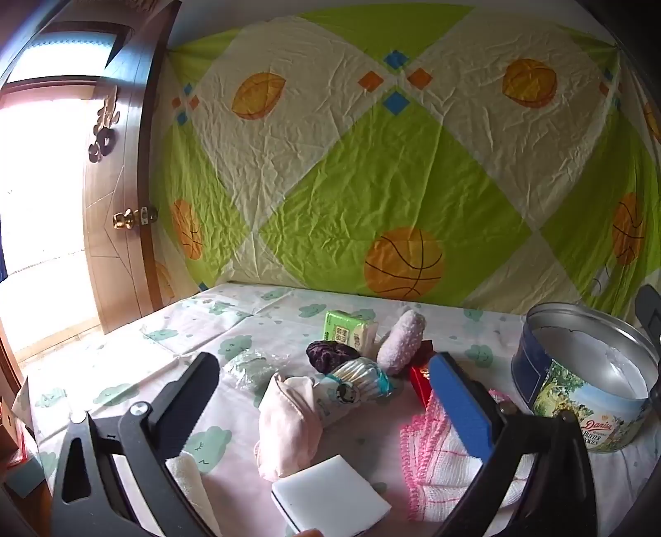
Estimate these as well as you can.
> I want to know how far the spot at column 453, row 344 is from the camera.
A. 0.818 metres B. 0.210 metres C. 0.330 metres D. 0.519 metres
C
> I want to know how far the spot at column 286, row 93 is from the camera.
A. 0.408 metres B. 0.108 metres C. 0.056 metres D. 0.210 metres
A
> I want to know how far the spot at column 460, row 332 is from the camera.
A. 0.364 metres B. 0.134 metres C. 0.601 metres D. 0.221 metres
A
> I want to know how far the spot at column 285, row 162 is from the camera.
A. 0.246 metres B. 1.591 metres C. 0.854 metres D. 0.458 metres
D
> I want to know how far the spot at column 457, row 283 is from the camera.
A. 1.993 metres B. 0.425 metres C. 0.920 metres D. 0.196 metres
B
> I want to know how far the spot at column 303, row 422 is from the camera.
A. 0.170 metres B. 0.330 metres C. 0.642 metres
A
